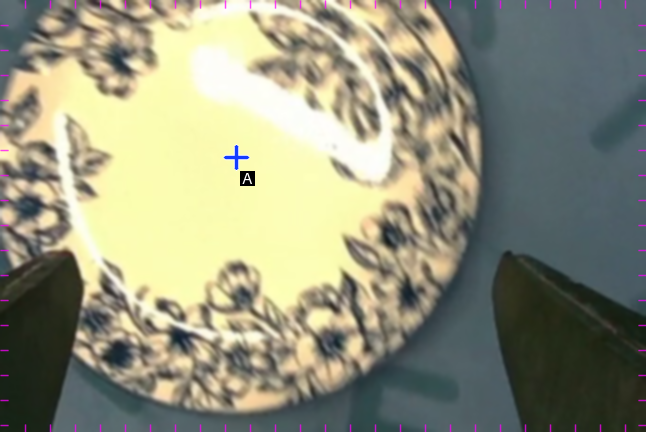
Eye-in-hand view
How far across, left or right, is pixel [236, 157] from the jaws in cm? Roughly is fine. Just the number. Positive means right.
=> -2
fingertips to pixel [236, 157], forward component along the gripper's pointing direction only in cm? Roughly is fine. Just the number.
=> 14
